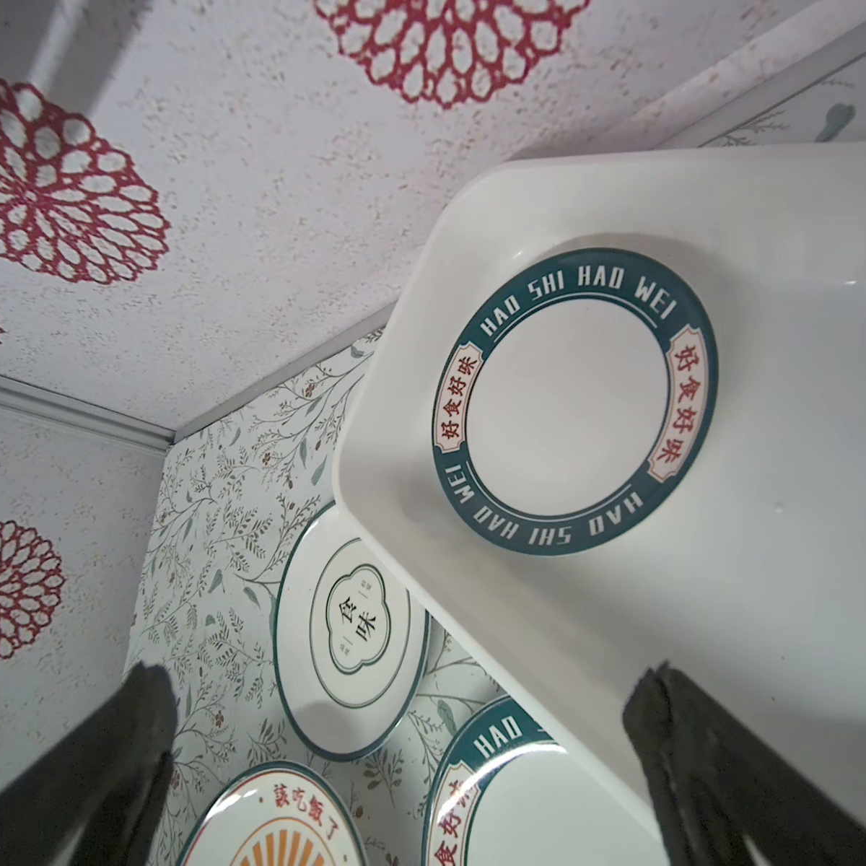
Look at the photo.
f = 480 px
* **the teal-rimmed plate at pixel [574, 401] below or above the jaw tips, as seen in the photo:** above
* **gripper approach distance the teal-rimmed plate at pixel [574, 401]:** 22.6cm
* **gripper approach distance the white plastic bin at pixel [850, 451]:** 12.8cm
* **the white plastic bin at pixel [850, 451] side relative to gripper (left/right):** right
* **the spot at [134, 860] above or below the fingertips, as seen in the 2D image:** below
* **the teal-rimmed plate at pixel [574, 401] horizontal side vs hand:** right
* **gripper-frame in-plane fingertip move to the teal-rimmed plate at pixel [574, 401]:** 10.1cm right, then 4.0cm down
